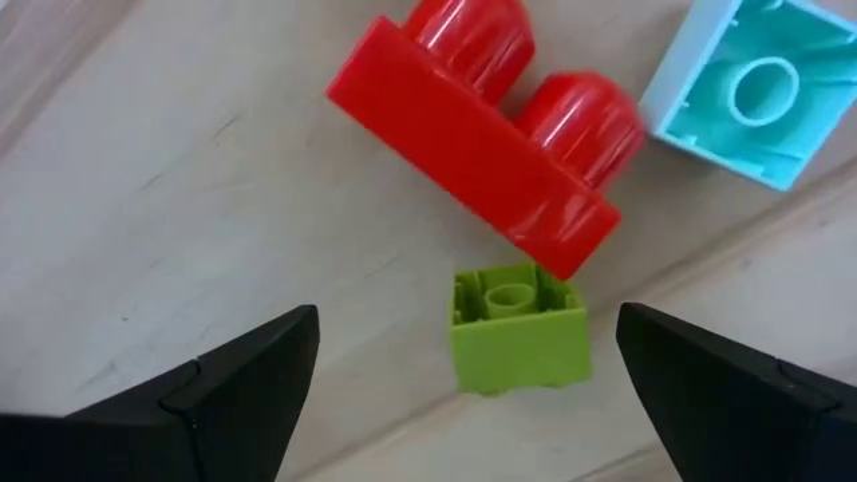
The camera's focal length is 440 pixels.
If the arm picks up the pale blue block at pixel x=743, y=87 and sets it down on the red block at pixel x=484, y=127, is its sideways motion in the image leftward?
Yes.

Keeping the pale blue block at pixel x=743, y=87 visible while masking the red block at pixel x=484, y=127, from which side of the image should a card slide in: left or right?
Left.

